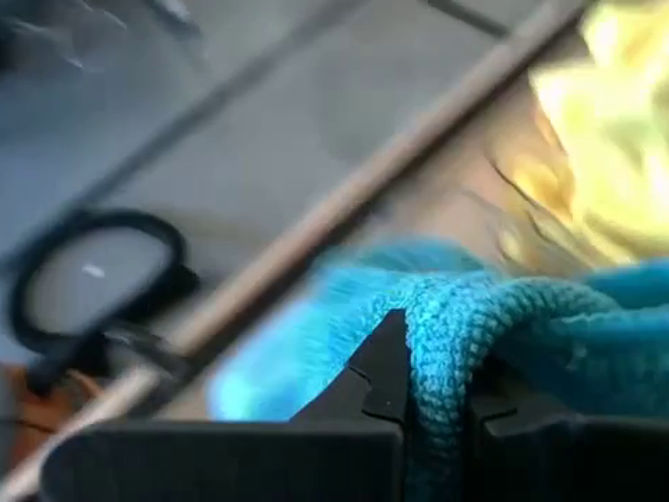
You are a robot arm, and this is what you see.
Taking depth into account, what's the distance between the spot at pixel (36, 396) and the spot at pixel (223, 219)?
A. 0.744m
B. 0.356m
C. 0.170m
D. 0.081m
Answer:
A
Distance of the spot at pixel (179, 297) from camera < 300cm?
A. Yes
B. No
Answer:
A
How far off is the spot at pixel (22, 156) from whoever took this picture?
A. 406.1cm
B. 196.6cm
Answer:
B
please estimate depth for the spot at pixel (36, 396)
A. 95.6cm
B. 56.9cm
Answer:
A
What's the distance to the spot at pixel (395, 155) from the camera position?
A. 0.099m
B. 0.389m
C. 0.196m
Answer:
B
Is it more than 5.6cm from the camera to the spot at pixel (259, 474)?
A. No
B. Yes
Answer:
A
